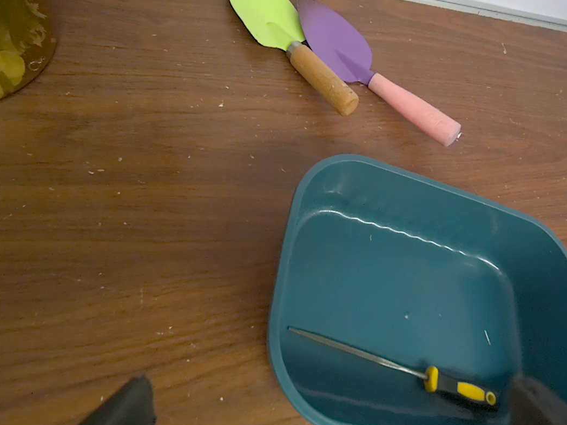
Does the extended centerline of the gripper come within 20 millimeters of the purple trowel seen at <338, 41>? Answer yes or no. No.
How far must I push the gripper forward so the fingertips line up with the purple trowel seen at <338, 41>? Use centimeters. 35.6 centimeters.
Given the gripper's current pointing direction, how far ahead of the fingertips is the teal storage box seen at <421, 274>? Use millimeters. 186 millimeters.
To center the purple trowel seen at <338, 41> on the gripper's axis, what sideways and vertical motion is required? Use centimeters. 1.4 centimeters right and 3.3 centimeters up.
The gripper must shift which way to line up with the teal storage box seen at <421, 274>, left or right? Right.
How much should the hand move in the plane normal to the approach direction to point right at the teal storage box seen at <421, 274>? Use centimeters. 8.3 centimeters right and 12.4 centimeters down.
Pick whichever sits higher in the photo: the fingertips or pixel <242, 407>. The fingertips.
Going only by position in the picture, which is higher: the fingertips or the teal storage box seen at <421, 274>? The teal storage box seen at <421, 274>.
